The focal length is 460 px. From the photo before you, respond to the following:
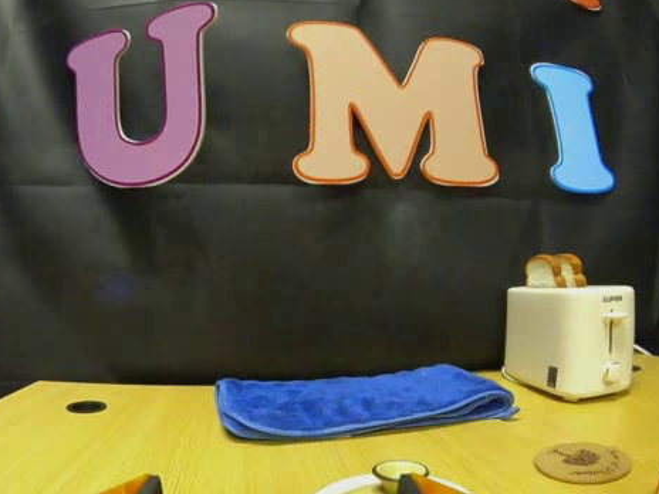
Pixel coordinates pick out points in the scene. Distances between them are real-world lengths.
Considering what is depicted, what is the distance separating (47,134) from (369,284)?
582 millimetres

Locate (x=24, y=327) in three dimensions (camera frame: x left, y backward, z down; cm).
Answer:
(47.2, -58.4, 13.2)

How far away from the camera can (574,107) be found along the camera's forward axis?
0.775 m

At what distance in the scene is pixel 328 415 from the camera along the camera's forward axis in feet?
1.448

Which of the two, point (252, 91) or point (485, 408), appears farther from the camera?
point (252, 91)

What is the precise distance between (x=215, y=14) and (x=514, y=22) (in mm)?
576

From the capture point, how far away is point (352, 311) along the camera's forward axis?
671 millimetres

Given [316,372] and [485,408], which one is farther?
[316,372]

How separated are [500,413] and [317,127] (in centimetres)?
51.2

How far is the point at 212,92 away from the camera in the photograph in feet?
2.138

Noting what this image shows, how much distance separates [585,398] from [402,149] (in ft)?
1.579

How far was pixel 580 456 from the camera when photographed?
317 millimetres

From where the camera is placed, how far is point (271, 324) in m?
0.650

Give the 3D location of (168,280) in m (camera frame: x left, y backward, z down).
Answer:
(0.234, -0.630, 0.052)

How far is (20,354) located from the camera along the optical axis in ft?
1.895

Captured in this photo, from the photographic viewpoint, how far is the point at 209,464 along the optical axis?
34.3 centimetres

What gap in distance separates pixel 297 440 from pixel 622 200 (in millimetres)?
782

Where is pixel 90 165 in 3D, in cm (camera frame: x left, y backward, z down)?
(35.8, -61.6, -15.0)

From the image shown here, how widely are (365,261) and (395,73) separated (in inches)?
14.02

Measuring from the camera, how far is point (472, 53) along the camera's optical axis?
0.736 metres
